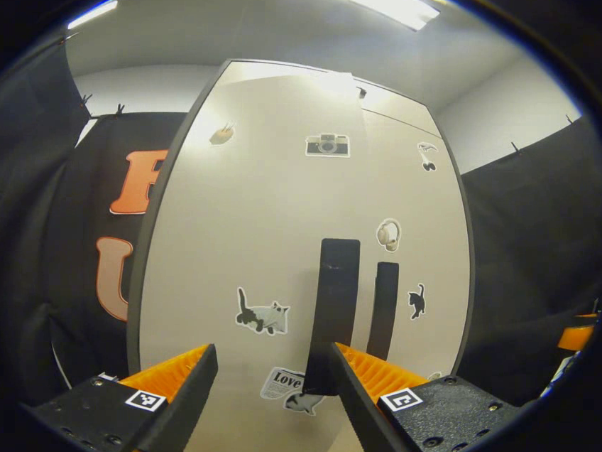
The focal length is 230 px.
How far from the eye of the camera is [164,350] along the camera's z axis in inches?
7.36

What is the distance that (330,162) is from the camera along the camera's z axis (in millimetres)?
318

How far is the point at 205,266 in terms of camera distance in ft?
0.769

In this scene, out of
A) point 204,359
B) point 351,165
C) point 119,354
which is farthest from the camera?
point 119,354

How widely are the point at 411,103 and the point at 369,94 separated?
0.460 feet

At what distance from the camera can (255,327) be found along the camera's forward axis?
0.737ft

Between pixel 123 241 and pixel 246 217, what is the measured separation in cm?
60.4

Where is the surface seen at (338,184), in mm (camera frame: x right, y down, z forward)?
(53, -65, 307)

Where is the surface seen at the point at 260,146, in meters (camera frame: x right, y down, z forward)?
(-0.056, -0.131, 0.304)

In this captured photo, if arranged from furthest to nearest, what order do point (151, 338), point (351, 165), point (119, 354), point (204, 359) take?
point (119, 354), point (351, 165), point (151, 338), point (204, 359)

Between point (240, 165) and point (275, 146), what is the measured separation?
0.063 meters

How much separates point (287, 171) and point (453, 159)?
1.249 ft

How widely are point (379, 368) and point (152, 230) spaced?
0.907 feet

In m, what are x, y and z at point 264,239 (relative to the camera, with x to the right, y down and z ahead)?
(-0.042, 0.017, 0.260)

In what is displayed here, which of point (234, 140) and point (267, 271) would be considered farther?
point (234, 140)

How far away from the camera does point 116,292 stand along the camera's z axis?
52.0 cm

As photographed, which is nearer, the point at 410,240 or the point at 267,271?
the point at 267,271

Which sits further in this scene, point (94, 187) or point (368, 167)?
point (94, 187)

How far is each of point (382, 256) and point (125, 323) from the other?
770 mm

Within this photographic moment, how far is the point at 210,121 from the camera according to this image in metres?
0.304

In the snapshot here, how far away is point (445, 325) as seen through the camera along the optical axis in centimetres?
27.8

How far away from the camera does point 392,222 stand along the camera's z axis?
30.8 centimetres

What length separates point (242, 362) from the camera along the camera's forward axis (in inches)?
8.14
